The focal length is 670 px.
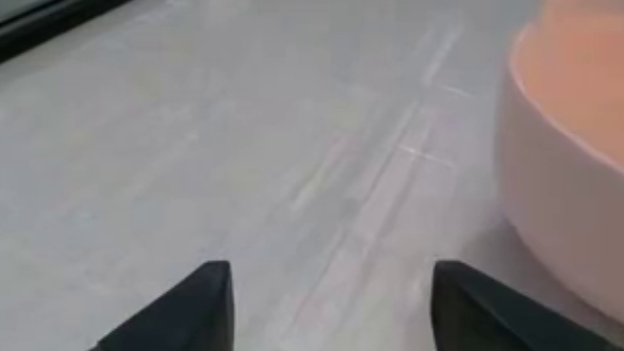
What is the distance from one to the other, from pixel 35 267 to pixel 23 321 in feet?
0.092

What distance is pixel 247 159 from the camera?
1.149 feet

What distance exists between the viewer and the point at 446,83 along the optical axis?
17.99 inches

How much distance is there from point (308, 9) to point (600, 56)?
259 millimetres

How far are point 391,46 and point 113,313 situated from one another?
1.017 feet

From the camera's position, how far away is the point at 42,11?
425mm

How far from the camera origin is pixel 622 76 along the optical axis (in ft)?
1.070

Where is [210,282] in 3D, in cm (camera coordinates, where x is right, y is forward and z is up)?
(-1.5, 9.6, -1.6)

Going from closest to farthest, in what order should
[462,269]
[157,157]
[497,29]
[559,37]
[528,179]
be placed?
[462,269] < [528,179] < [559,37] < [157,157] < [497,29]

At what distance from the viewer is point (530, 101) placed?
0.242 metres

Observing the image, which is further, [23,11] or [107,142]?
[23,11]

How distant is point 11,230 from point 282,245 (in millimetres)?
119

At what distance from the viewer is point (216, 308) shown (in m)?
0.088

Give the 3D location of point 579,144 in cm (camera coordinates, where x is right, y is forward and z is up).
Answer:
(8.7, 22.2, 1.0)

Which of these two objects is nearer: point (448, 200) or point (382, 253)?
point (382, 253)

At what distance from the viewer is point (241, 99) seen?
0.398m

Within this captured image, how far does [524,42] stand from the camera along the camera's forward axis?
27.5cm

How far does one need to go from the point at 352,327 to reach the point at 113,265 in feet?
0.333

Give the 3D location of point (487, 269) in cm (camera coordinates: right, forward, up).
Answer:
(8.0, 30.9, -4.3)

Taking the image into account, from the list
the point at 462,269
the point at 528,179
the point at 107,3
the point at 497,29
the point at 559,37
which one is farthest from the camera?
the point at 497,29

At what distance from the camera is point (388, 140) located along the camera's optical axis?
385 millimetres

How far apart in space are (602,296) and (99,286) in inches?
7.61
